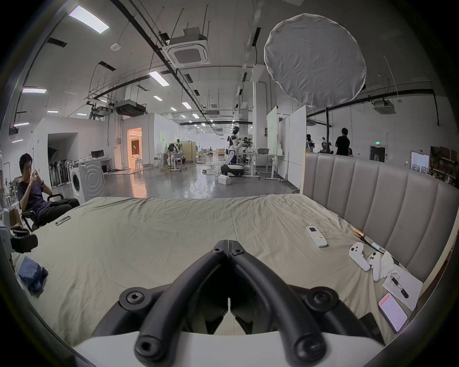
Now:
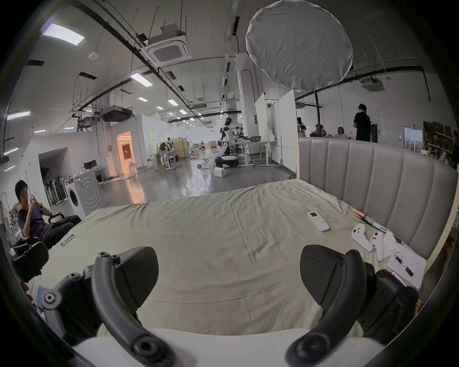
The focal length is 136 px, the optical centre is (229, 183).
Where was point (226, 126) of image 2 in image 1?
[234, 135]
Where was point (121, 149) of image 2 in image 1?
[130, 144]
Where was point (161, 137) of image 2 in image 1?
[171, 138]
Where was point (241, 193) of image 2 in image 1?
[243, 201]
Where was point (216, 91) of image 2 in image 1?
[230, 99]
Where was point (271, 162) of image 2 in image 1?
[276, 176]
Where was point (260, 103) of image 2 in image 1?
[272, 116]
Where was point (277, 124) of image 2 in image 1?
[286, 139]
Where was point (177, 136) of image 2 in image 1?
[187, 139]
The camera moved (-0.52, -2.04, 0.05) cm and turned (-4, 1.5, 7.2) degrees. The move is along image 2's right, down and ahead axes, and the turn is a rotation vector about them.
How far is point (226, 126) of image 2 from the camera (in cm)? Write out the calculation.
Same point in image 1: (234, 135)
Lens distortion: small
With the camera's turn undone = (234, 135) rotated by (4, -1.5, -7.2) degrees = (224, 124)
Parallax in x = 224 - 226 = -2 px, too small to triangulate
Depth ~ 380.9 cm
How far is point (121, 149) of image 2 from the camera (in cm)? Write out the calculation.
Same point in image 1: (130, 144)
Lens distortion: too large to triangulate
Depth ~ 578.2 cm
